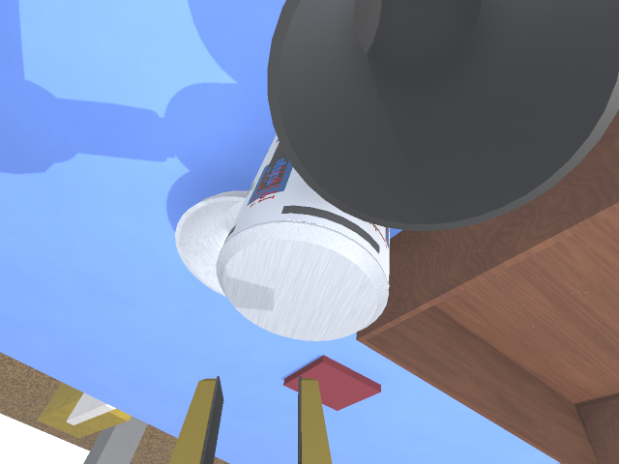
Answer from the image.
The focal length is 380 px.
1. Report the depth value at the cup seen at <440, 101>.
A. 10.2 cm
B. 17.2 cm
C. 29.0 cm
B
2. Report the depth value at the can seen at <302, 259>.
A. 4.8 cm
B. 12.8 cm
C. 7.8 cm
B
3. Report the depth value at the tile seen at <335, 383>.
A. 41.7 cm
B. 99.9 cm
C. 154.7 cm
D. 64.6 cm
A
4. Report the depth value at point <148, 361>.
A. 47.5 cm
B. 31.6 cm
A
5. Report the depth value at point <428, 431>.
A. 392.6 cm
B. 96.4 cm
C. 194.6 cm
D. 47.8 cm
D
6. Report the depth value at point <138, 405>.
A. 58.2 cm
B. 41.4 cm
A
